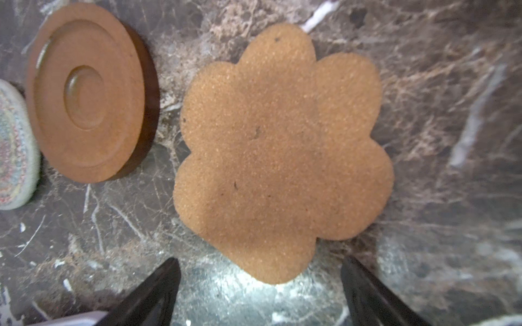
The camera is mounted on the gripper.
teleop check: sideways distance from claw to the brown disc seen at [93, 94], in centimeters? Reply in plain English.
Taken left-right from the claw, the brown disc seen at [93, 94] is located 11.1 centimetres to the left.

Lining up with the paw-shaped cork coaster seen at [285, 175] — what's the left/right and up/down move for the gripper, in centimeters? Reply in plain English.
You point straight at the paw-shaped cork coaster seen at [285, 175] after moving 1.5 centimetres to the right and 3.7 centimetres up.

Along the approach direction, how far must the gripper still advance to reach the brown disc seen at [93, 94], in centimeters? Reply in plain English.
Only counting the approach direction, the brown disc seen at [93, 94] is forward of the fingertip plane by 7.1 centimetres.

wrist view, how much up or down to line the jaws with the brown disc seen at [93, 94], in centimeters? Reply in plain English.
To line the gripper up with the brown disc seen at [93, 94] in its own frame, it must move 7.0 centimetres up.

find the forward offset of the paw-shaped cork coaster seen at [285, 175] from the fingertips along the tool axis
Give it in centimeters. Reply in plain English.
The along-axis distance from the fingertips to the paw-shaped cork coaster seen at [285, 175] works out to 2.3 centimetres.

